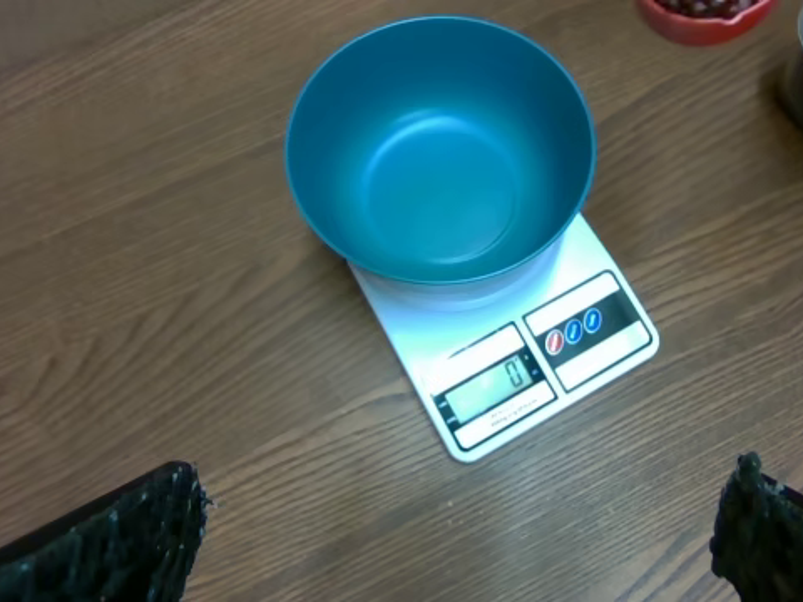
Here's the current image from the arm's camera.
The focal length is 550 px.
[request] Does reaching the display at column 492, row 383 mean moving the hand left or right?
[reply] Right.
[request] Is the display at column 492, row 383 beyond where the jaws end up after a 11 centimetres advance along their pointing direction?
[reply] Yes.
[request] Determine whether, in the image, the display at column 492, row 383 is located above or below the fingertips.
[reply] Above.
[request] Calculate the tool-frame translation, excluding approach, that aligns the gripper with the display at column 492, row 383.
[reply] 1.5 centimetres right and 12.0 centimetres down.
